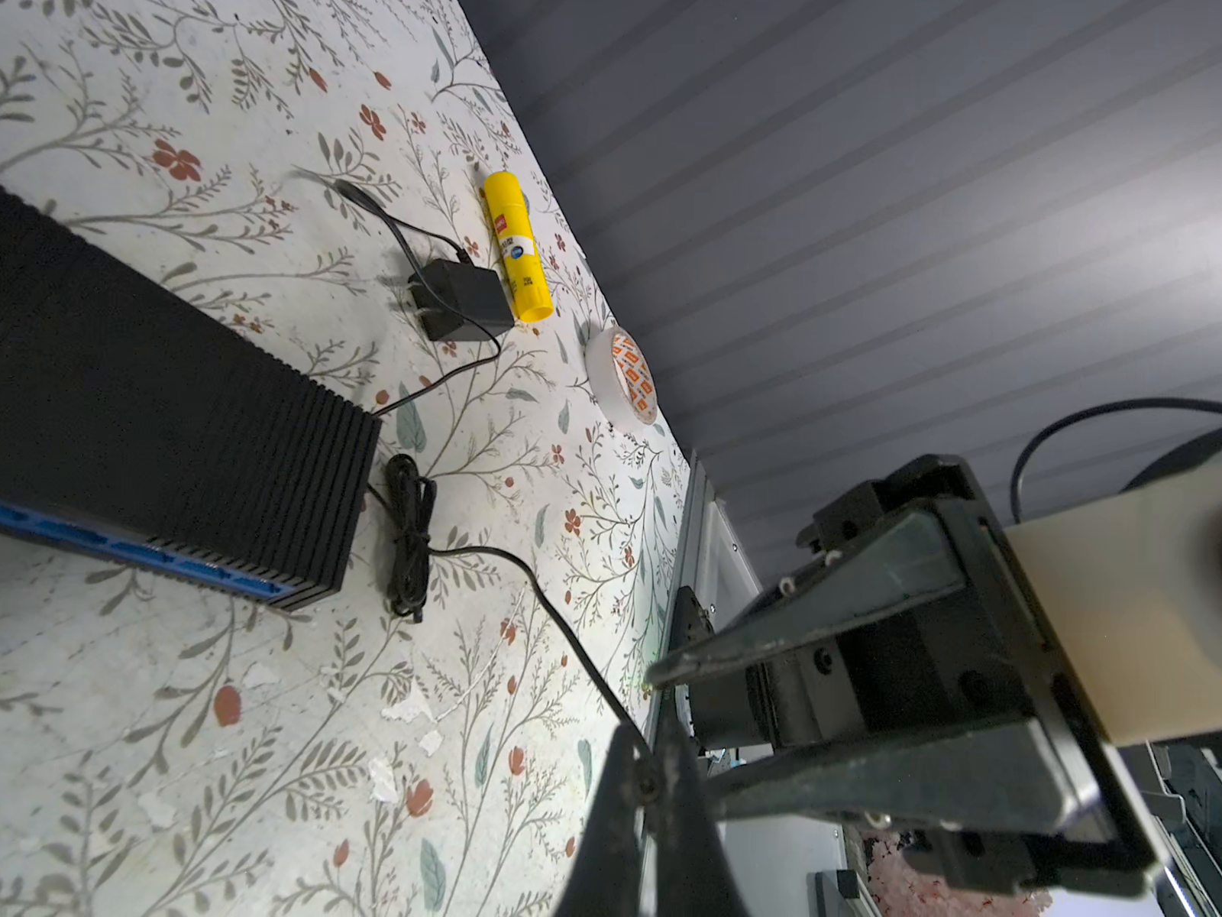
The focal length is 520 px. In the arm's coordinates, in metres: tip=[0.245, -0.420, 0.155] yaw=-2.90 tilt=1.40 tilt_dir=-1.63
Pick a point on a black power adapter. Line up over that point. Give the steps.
Black power adapter: at (465, 284)
Where the gripper would land: (216, 841)
Offset right in the image: about -0.014 m (measured parallel to the ground, though from here the point appears right of the landing spot)
Offset up in the image: about 0.230 m
Image right, in the arm's axes = (cos(yaw), sin(yaw)) = (cos(-2.90), sin(-2.90)) = (-0.971, -0.239)
Image up, in the arm's axes = (-sin(yaw), cos(yaw)) = (0.239, -0.971)
Move = offset right * image right + offset up * image up = -0.014 * (-0.971, -0.239) + 0.230 * (0.239, -0.971) = (0.069, -0.220) m
New position = tip + move = (0.245, -0.420) + (0.069, -0.220) = (0.314, -0.640) m
Length of the move = sqrt(0.069^2 + (-0.220)^2) = 0.231 m
Lined up to begin with (within 0.02 m)? 0.231 >= 0.02, so no
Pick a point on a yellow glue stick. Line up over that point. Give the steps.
Yellow glue stick: at (501, 189)
Where the gripper would land: (216, 841)
Offset right in the image: about -0.016 m (measured parallel to the ground, though from here the point appears right of the landing spot)
Offset up in the image: about 0.351 m
Image right, in the arm's axes = (cos(yaw), sin(yaw)) = (cos(-2.90), sin(-2.90)) = (-0.971, -0.239)
Image up, in the arm's axes = (-sin(yaw), cos(yaw)) = (0.239, -0.971)
Move = offset right * image right + offset up * image up = -0.016 * (-0.971, -0.239) + 0.351 * (0.239, -0.971) = (0.099, -0.337) m
New position = tip + move = (0.245, -0.420) + (0.099, -0.337) = (0.344, -0.757) m
Length of the move = sqrt(0.099^2 + (-0.337)^2) = 0.351 m
Lined up to begin with (within 0.02 m)? 0.351 >= 0.02, so no
